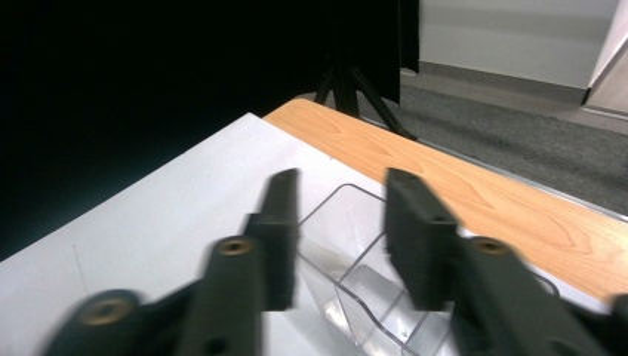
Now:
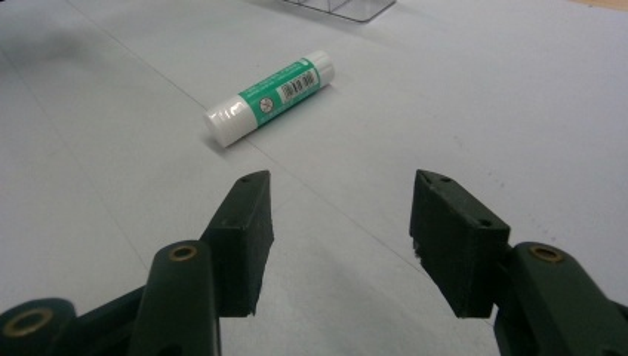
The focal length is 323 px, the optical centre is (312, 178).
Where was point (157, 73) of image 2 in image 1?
out of view
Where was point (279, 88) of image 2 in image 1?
out of view
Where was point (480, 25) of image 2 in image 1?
out of view
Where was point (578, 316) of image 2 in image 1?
on the gripper
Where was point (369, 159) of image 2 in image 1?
out of view
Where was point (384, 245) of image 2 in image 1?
out of view
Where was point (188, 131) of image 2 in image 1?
out of view
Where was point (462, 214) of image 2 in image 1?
on the gripper
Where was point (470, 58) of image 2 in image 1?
out of view
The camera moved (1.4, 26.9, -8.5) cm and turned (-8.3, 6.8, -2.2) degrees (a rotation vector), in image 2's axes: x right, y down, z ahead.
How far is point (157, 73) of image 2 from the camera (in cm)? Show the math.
Same point in image 1: out of view, so can't triangulate
Estimated depth ≈ 28.5 cm
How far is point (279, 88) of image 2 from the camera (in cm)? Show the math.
Same point in image 1: out of view, so can't triangulate
Estimated depth ≈ 21.2 cm
